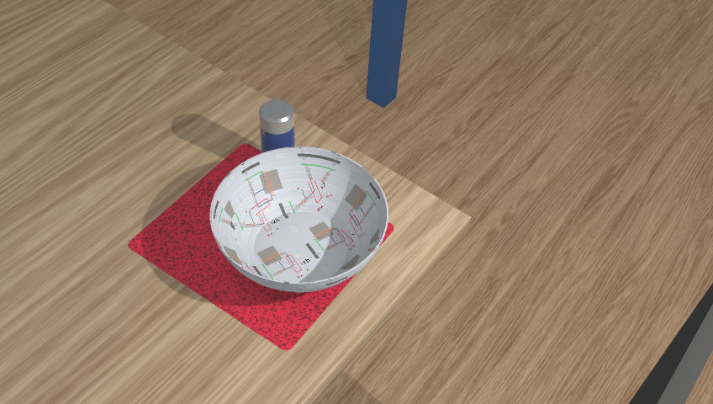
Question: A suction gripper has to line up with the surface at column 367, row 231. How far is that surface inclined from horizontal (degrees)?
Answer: 53 degrees.

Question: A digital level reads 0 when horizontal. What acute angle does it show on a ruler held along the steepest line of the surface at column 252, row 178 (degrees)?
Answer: 64 degrees.

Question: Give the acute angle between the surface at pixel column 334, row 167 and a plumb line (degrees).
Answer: 22 degrees.

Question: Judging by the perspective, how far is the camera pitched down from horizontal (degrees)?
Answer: 49 degrees.

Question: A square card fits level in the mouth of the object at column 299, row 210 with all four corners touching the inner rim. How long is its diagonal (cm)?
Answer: 24.8 centimeters.

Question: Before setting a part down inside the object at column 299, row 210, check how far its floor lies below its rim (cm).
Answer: 8.7 centimeters.

